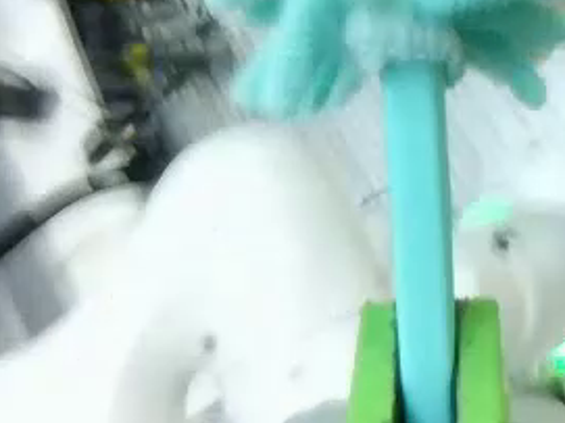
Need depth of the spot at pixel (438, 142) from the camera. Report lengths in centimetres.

11.7 cm

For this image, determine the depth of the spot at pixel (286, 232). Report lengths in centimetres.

37.1 cm

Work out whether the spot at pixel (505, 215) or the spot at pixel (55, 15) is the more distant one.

the spot at pixel (55, 15)

